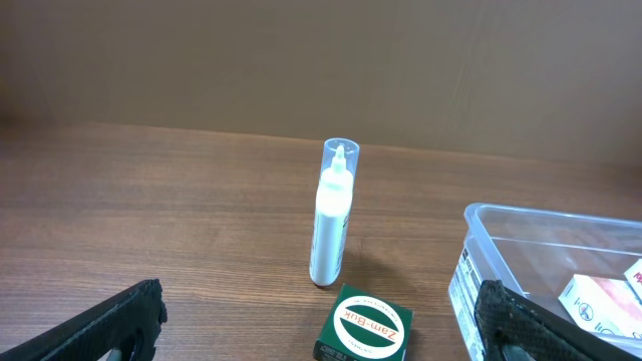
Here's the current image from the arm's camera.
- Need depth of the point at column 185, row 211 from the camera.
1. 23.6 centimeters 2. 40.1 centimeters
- 2
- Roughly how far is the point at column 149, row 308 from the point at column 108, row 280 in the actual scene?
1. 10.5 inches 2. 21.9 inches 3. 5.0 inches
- 1
